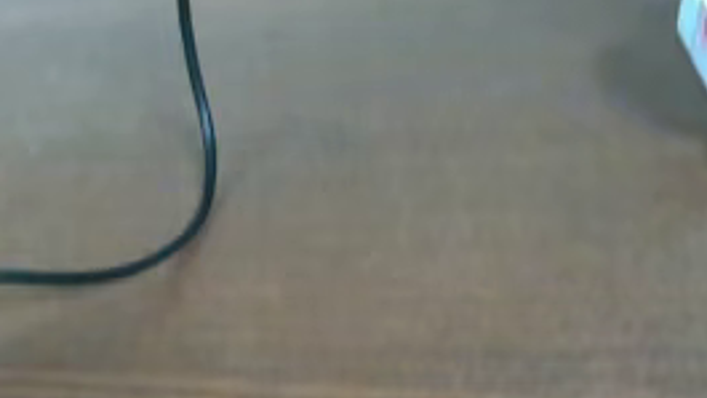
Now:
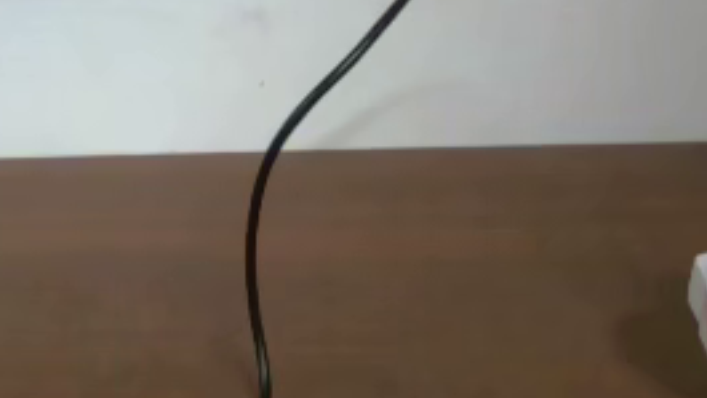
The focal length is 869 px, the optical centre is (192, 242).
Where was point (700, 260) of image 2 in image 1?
out of view
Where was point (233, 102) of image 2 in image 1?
out of view
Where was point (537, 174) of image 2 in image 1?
out of view
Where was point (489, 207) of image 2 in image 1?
out of view
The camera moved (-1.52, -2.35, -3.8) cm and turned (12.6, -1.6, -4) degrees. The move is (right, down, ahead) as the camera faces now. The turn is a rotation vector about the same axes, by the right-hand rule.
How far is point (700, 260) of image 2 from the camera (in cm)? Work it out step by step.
Same point in image 1: out of view, so can't triangulate
Depth ~ 35.8 cm
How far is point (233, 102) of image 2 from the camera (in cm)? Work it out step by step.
Same point in image 1: out of view, so can't triangulate
Depth ~ 62.0 cm
